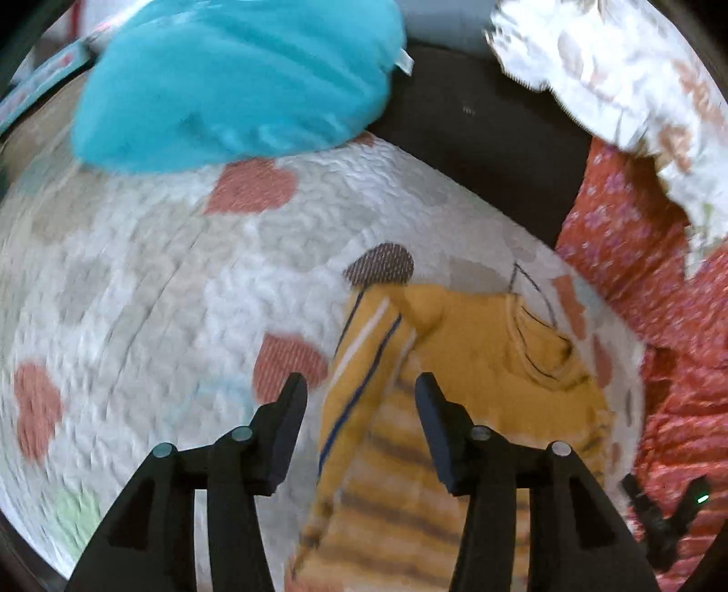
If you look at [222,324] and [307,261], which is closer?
[222,324]

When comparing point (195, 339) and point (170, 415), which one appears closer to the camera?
point (170, 415)

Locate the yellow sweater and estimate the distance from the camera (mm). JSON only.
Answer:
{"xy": [455, 364], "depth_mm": 227}

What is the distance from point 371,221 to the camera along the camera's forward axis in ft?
0.908

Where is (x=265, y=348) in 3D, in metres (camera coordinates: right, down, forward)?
(-0.075, 0.033, 0.208)

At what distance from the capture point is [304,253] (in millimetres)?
243

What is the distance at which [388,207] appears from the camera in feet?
0.951

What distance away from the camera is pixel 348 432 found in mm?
172

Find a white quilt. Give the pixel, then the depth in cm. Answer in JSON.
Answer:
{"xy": [149, 282], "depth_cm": 18.6}

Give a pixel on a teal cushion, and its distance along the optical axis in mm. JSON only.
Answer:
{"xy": [236, 87], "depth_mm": 162}

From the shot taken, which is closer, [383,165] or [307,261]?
[307,261]

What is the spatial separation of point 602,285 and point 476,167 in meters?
0.343

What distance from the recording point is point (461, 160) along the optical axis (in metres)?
0.340

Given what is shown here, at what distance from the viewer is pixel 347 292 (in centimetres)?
24.4

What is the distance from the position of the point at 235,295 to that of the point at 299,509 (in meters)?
0.177

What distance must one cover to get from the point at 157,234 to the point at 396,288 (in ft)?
0.745

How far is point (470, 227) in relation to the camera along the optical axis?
12.80 inches

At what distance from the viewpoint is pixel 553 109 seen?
0.223 m

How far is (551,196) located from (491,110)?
15.5 cm

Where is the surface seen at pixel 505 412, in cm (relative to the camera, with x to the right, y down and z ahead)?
(13.2, 9.7, 22.0)
